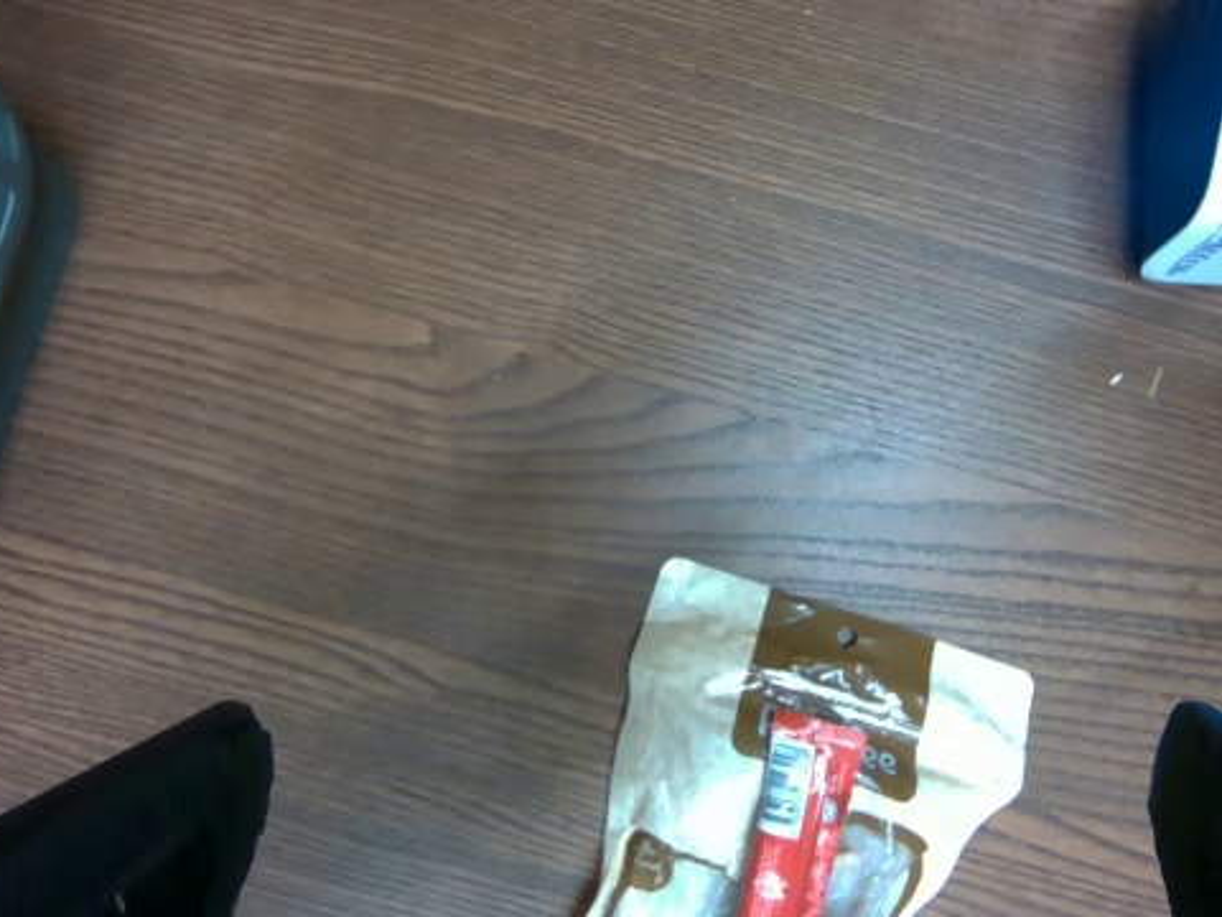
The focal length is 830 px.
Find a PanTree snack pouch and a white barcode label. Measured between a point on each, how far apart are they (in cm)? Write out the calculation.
PanTree snack pouch: at (749, 650), depth ≈ 32.7 cm
White barcode label: at (787, 752), depth ≈ 31.0 cm
Offset in the image plane ≈ 3.7 cm
Depth offset = 32.7 - 31.0 = 1.7 cm
Distance = sqrt(offset in the image plane^2 + depth offset^2) = sqrt(3.7^2 + 1.7^2) = 4.1 cm
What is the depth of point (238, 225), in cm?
33.3
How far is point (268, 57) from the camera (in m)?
0.34
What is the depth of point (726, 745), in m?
0.31
